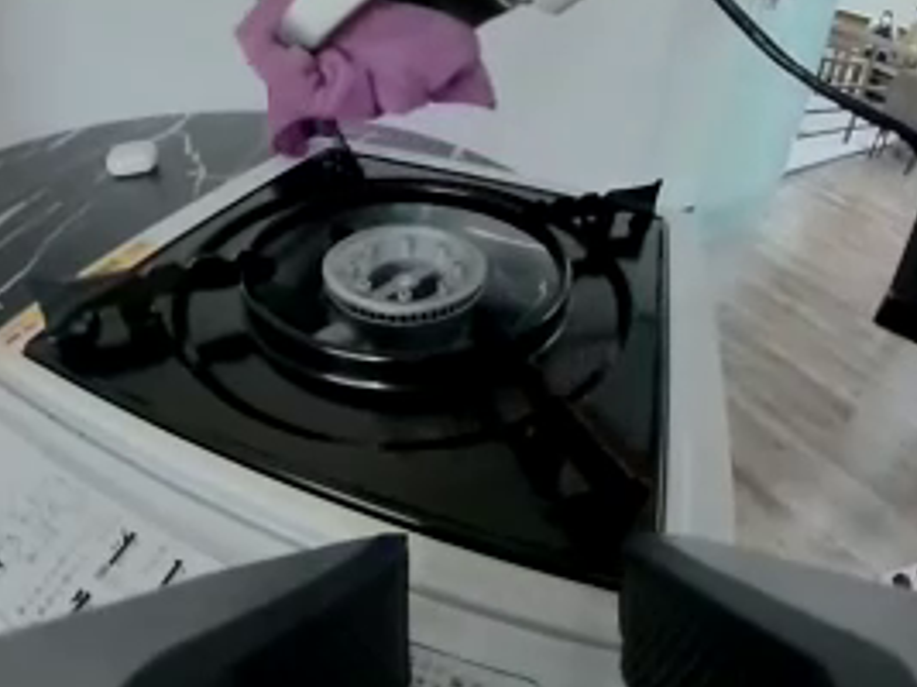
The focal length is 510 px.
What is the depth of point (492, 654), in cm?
9.3
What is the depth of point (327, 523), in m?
0.114
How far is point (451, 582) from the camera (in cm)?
10.6
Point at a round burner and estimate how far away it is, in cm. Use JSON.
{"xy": [396, 276], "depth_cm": 21.6}
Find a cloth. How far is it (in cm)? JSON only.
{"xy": [403, 56], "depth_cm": 25.2}
